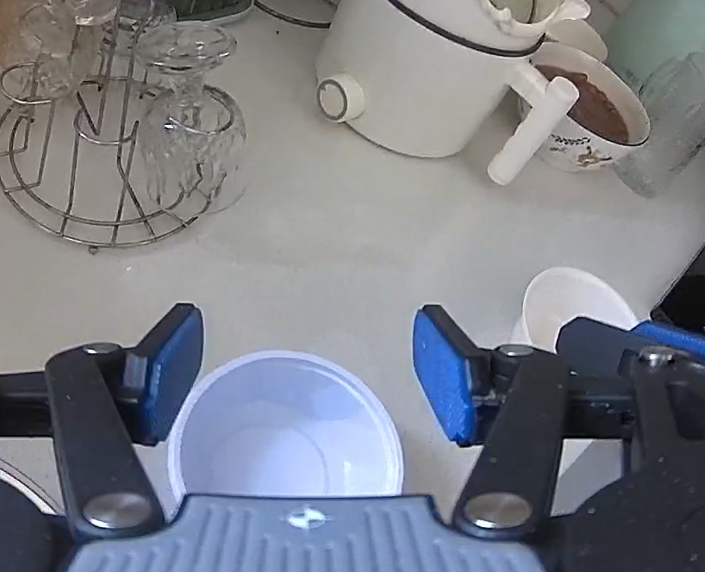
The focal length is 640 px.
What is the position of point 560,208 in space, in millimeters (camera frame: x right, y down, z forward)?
(203, -70, 602)

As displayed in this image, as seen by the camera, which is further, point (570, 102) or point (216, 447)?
point (570, 102)

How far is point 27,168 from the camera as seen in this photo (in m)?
0.405

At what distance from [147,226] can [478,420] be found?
35.4cm

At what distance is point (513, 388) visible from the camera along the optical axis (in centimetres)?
9.7

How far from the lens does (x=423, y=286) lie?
1.593 ft

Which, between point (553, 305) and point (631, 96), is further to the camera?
point (631, 96)

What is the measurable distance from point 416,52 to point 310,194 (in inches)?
5.37

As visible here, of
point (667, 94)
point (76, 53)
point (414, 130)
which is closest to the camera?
point (76, 53)

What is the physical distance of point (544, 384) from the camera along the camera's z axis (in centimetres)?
9.8

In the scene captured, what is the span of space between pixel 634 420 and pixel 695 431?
1.2cm

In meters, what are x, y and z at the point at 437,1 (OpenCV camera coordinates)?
(0.063, -0.202, 0.428)

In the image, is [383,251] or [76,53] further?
[383,251]

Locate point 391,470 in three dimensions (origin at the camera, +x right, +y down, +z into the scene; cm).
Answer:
(2.2, 10.2, 34.4)

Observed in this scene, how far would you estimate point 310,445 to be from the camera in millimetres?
386

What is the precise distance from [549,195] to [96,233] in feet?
1.373

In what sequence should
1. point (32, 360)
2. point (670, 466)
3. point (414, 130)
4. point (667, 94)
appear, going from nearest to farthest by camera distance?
point (670, 466)
point (32, 360)
point (414, 130)
point (667, 94)

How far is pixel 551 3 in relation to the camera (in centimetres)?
48.6

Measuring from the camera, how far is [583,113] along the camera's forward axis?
626 mm

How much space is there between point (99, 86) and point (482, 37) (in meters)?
0.300

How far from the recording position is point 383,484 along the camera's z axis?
34.7 cm

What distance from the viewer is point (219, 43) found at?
0.358 meters

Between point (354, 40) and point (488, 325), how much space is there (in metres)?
0.251
